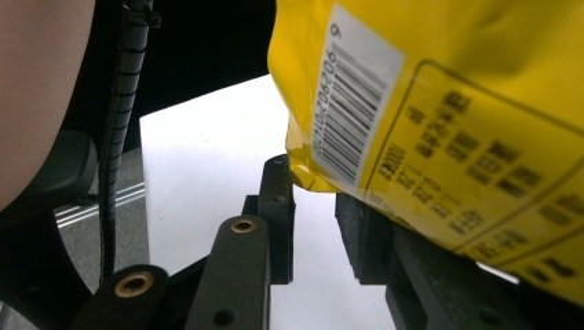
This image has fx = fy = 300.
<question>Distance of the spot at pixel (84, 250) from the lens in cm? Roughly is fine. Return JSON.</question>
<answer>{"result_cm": 101}</answer>
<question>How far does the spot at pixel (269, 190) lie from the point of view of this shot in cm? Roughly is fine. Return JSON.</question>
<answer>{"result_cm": 9}</answer>
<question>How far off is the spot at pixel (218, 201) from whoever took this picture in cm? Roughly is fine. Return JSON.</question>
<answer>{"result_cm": 27}</answer>
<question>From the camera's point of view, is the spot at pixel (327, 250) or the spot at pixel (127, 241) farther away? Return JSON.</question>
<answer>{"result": "spot at pixel (127, 241)"}</answer>
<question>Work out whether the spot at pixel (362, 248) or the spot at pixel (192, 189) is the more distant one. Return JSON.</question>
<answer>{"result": "spot at pixel (192, 189)"}</answer>
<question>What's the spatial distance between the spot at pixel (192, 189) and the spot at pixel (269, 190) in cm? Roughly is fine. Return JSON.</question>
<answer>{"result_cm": 21}</answer>
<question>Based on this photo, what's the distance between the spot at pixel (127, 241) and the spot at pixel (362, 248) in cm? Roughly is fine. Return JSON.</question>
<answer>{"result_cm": 112}</answer>
